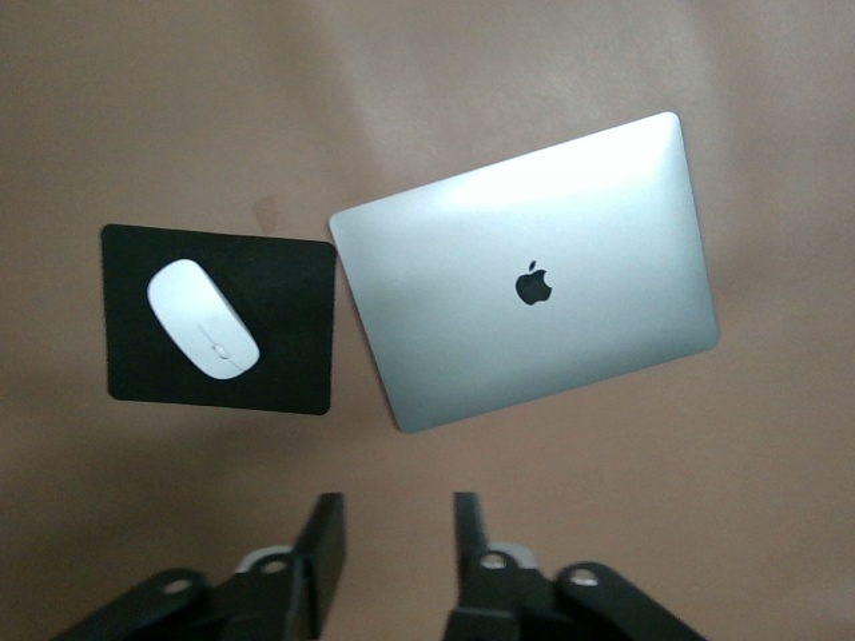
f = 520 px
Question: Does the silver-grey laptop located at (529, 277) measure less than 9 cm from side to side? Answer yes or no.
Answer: No

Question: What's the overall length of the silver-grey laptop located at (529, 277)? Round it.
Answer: ~30 cm

